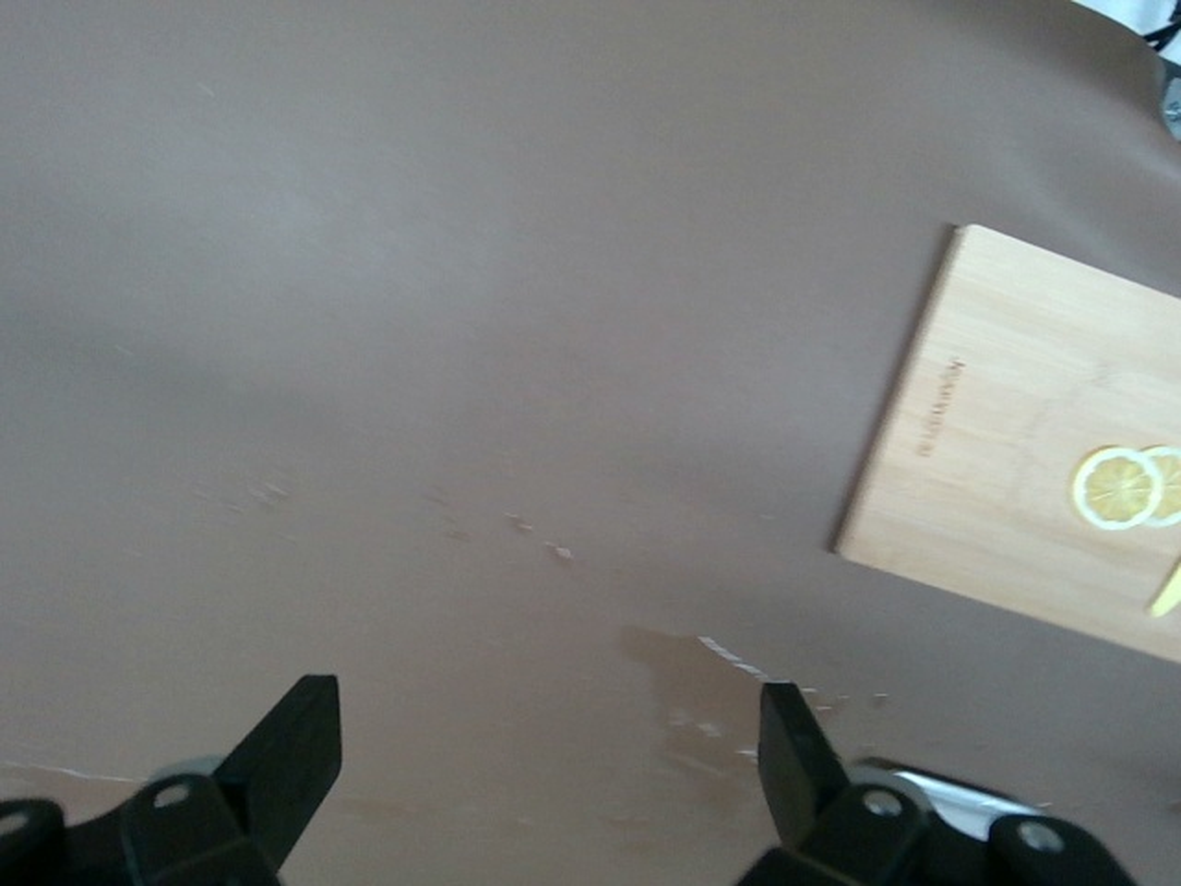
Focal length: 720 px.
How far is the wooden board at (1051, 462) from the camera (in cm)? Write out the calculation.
Actual span ≈ 24.2 cm
Edge pixels: (1007, 607), (1110, 275)
Span in the image = √((1110 − 1007)² + (607 − 275)²) = 348 px
Depth = focal length × actual span ÷ span in the image = 720 × 24.2 ÷ 348 = 50.1 cm
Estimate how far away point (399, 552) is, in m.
0.50
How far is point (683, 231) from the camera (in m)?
0.48
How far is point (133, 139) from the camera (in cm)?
45.1
